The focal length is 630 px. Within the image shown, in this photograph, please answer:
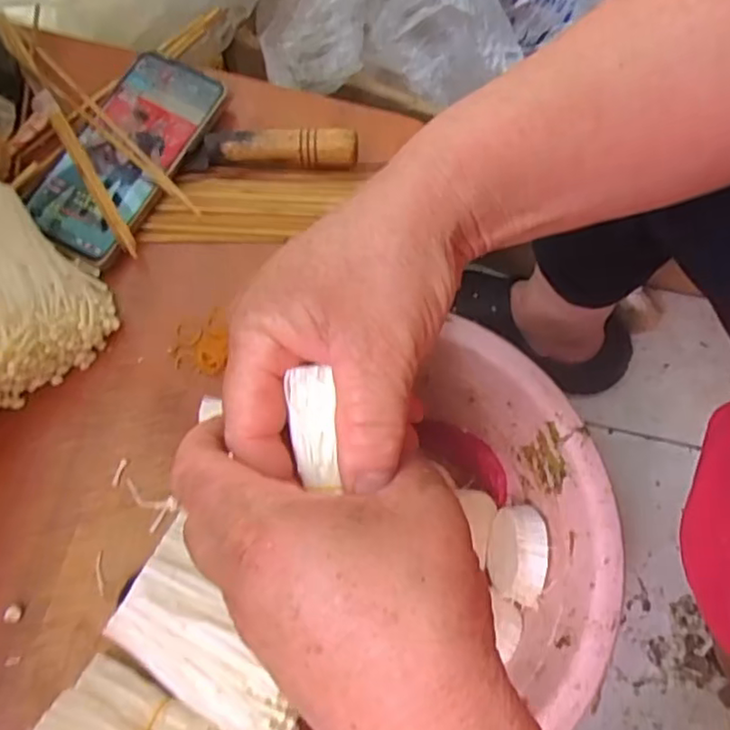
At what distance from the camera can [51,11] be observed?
1.568ft

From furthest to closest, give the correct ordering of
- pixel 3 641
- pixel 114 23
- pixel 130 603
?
pixel 114 23, pixel 3 641, pixel 130 603

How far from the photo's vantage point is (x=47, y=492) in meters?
0.384

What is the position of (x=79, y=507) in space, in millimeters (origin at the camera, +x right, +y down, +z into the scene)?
(-173, 86, 384)

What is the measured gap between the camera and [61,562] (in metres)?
0.373

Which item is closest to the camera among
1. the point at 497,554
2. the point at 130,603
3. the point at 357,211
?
the point at 357,211

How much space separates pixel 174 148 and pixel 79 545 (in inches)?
10.46

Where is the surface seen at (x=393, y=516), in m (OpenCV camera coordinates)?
(0.009, 0.048, 0.199)

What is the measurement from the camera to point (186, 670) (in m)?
0.328

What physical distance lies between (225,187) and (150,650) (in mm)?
301

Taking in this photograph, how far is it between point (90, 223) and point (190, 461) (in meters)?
0.273

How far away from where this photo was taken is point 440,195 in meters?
0.221

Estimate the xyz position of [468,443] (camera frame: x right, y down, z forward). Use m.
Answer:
(0.106, 0.080, 0.651)

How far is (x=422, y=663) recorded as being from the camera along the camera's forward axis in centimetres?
17.0

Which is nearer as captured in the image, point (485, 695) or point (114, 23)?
point (485, 695)

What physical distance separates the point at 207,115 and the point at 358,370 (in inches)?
12.57

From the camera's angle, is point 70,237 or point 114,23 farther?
point 114,23

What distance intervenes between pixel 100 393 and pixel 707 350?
2.165 ft

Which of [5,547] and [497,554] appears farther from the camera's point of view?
[497,554]

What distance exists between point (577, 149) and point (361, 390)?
0.115 metres

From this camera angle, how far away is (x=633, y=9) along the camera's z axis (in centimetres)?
22.5

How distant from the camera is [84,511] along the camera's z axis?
38.3 cm

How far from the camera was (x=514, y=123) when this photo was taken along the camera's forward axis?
0.726 ft
